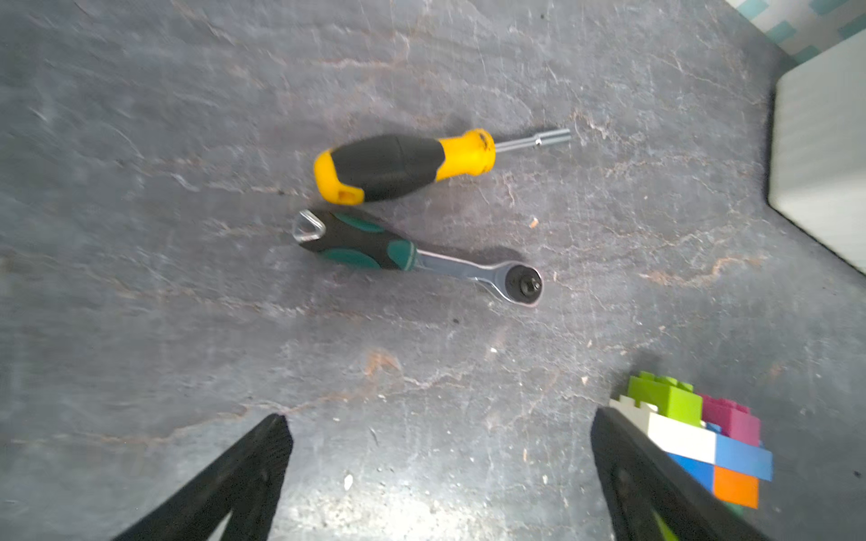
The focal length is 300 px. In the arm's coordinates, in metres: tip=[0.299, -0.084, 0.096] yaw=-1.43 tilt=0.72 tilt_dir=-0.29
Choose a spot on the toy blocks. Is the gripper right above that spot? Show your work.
Toy blocks: at (694, 440)
Where the gripper would land: (386, 381)
Error right in the image ≈ 0.208 m
Error up in the image ≈ -0.045 m
Image right, in the arm's axes = (cos(yaw), sin(yaw)) = (cos(-1.43), sin(-1.43)) = (0.140, -0.990)
Image up, in the arm's axes = (-sin(yaw), cos(yaw)) = (0.990, 0.140)
Move = error right · image right + error up · image up = 0.208 · (0.140, -0.990) + (-0.045) · (0.990, 0.140) = (-0.015, -0.212) m
Target = tip + move = (0.299, -0.084) + (-0.015, -0.212) = (0.284, -0.296) m
Length of the move = √((-0.015)² + (-0.212)²) = 0.213 m
Lined up (within 0.02 m)? 0.213 ≥ 0.02, so no
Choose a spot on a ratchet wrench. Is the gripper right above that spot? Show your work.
Ratchet wrench: at (422, 258)
Where the gripper would land: (386, 381)
Error right in the image ≈ 0.018 m
Error up in the image ≈ 0.067 m
Image right, in the arm's axes = (cos(yaw), sin(yaw)) = (cos(-1.43), sin(-1.43)) = (0.140, -0.990)
Image up, in the arm's axes = (-sin(yaw), cos(yaw)) = (0.990, 0.140)
Move = error right · image right + error up · image up = 0.018 · (0.140, -0.990) + 0.067 · (0.990, 0.140) = (0.069, -0.008) m
Target = tip + move = (0.299, -0.084) + (0.069, -0.008) = (0.368, -0.092) m
Length of the move = √(0.069² + (-0.008)²) = 0.069 m
Lined up (within 0.02 m)? 0.069 ≥ 0.02, so no
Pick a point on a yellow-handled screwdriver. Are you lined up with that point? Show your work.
Yellow-handled screwdriver: at (403, 166)
Where the gripper would land: (386, 381)
Error right in the image ≈ 0.000 m
Error up in the image ≈ 0.109 m
Image right, in the arm's axes = (cos(yaw), sin(yaw)) = (cos(-1.43), sin(-1.43)) = (0.140, -0.990)
Image up, in the arm's axes = (-sin(yaw), cos(yaw)) = (0.990, 0.140)
Move = error right · image right + error up · image up = 0.000 · (0.140, -0.990) + 0.109 · (0.990, 0.140) = (0.108, 0.015) m
Target = tip + move = (0.299, -0.084) + (0.108, 0.015) = (0.407, -0.069) m
Length of the move = √(0.108² + 0.015²) = 0.109 m
Lined up (within 0.02 m)? 0.109 ≥ 0.02, so no
